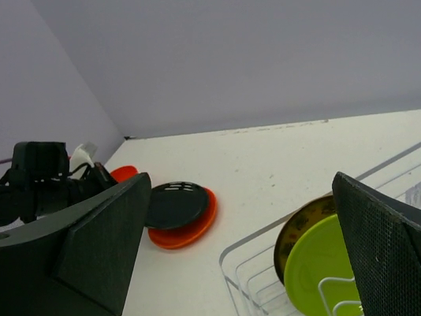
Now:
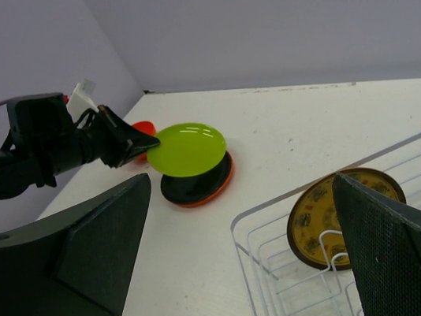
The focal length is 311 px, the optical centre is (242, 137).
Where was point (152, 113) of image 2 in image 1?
[133, 158]
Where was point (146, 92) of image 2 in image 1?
[127, 138]
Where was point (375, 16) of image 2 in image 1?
[339, 60]
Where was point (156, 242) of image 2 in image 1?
[142, 287]
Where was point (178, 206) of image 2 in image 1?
[162, 248]
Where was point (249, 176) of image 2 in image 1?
[233, 214]
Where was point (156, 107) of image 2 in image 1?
[138, 152]
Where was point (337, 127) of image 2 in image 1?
[314, 161]
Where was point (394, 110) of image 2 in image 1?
[364, 143]
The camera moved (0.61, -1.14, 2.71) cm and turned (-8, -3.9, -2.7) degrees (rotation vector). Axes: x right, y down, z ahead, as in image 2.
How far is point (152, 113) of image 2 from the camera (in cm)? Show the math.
In image 1: (133, 158)
Lens distortion: small
Corrected for the turn = (133, 158) rotated by (8, 3.9, 2.7) degrees = (156, 110)
Parallax in x = 156 - 152 = 4 px, too small to triangulate
Estimated depth ≈ 89.7 cm
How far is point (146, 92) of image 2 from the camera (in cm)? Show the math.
In image 1: (127, 138)
Lens distortion: small
Corrected for the turn = (127, 138) rotated by (8, 3.9, 2.7) degrees = (151, 90)
Parallax in x = 151 - 146 = 5 px, too small to triangulate
Estimated depth ≈ 104.7 cm
